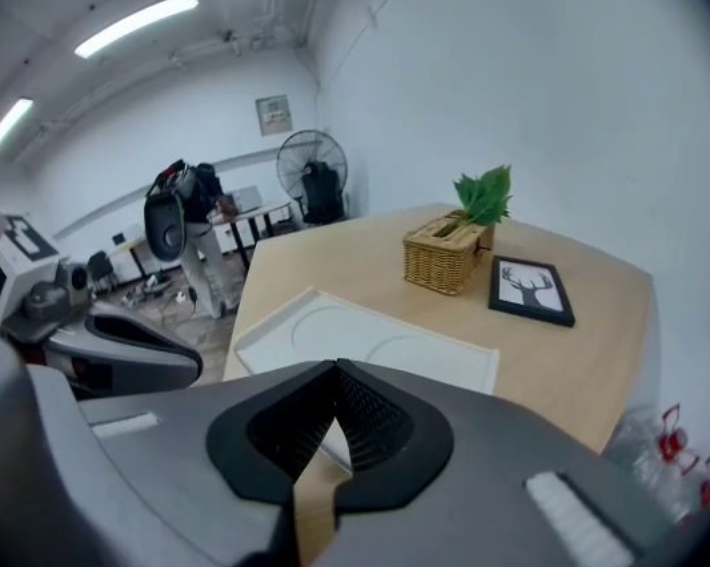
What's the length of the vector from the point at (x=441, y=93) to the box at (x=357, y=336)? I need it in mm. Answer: 1179 mm
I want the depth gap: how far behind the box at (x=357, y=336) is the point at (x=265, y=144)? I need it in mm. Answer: 2040 mm
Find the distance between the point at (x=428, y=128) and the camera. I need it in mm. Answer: 901 mm
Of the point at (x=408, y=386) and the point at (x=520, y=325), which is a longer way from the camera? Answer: the point at (x=520, y=325)
